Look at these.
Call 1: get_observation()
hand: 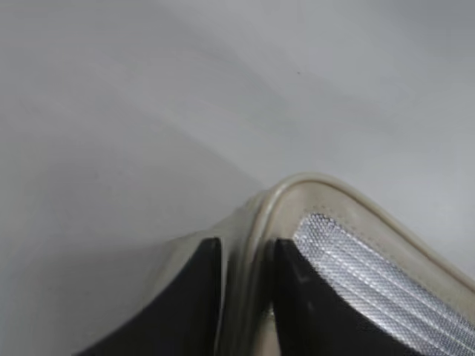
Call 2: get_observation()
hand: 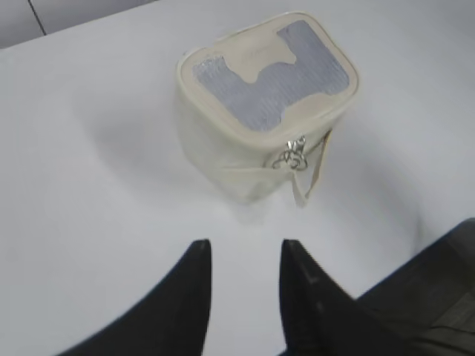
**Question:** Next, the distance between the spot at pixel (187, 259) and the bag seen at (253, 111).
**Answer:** About 26.5 cm

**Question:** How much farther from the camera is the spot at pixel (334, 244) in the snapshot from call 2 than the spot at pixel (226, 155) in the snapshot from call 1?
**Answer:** 16.5 cm

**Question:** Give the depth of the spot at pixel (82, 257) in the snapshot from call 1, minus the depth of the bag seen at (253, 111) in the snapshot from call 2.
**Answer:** -12.2 cm

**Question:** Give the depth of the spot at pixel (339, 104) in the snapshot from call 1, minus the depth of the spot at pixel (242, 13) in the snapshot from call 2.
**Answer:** -29.0 cm

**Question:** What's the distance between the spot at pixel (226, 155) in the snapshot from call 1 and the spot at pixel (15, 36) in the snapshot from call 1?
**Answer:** About 16.6 cm

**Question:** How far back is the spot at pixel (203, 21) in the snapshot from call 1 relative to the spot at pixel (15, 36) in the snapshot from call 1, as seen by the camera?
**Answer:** About 4.7 cm

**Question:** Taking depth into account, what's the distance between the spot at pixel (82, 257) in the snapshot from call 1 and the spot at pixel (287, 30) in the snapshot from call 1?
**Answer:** About 24.5 cm

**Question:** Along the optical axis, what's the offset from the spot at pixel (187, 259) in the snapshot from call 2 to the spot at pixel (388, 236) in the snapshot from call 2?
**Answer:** About 35.2 cm

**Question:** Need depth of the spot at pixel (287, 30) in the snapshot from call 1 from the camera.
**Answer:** About 32.5 cm

